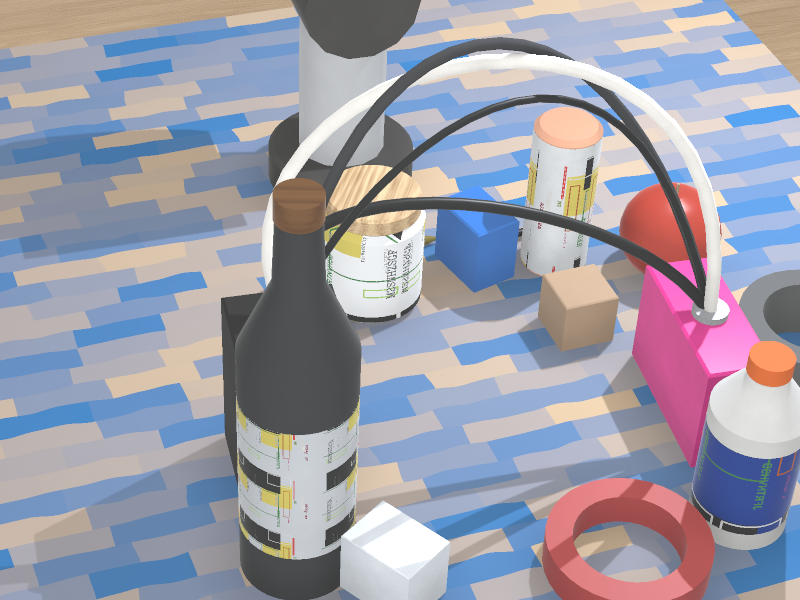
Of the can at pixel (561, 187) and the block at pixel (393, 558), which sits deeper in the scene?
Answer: can
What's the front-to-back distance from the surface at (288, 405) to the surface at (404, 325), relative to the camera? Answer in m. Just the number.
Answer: 0.33
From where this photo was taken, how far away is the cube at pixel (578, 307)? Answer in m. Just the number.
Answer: 1.35
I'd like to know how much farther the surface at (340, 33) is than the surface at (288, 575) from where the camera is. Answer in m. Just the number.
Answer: 0.22
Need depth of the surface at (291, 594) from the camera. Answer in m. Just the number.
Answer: 1.18
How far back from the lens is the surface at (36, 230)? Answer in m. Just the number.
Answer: 1.47
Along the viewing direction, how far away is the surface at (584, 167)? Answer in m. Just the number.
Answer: 1.37
